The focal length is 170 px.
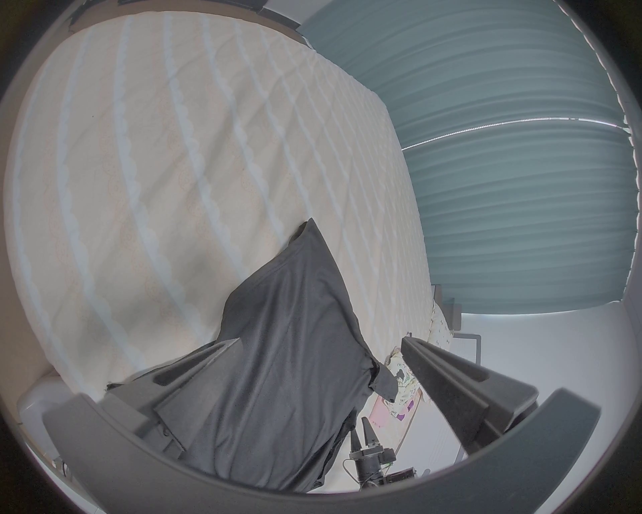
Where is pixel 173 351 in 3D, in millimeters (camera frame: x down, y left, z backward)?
(98, 151, -131)

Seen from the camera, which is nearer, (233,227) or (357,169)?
(233,227)

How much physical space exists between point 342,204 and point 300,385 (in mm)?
351

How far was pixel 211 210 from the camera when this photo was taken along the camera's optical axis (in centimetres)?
17.5

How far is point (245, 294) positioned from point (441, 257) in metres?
1.72

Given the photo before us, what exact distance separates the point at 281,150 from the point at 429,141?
4.413 ft

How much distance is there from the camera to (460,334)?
1.27 meters

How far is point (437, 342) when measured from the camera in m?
1.04

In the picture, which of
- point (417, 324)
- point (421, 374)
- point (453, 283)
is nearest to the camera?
point (421, 374)

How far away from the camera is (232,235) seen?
0.19m

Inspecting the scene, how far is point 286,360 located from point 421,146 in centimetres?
153.6

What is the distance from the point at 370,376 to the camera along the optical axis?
39.7 centimetres

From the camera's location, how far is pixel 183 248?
152mm

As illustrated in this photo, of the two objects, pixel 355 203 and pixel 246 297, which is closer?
pixel 246 297

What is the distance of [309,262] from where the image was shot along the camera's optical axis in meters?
0.27

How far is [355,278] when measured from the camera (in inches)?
15.18

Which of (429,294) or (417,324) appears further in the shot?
(429,294)

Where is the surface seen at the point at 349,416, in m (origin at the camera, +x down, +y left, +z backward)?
(0.410, -0.076, -0.344)

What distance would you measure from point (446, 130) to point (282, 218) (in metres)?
1.44

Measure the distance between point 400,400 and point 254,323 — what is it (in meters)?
0.57

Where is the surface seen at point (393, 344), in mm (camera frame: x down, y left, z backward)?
(316, -262, -553)

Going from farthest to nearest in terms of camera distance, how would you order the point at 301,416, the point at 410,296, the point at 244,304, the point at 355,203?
the point at 410,296 → the point at 355,203 → the point at 301,416 → the point at 244,304

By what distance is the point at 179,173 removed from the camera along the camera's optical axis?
5.68 inches
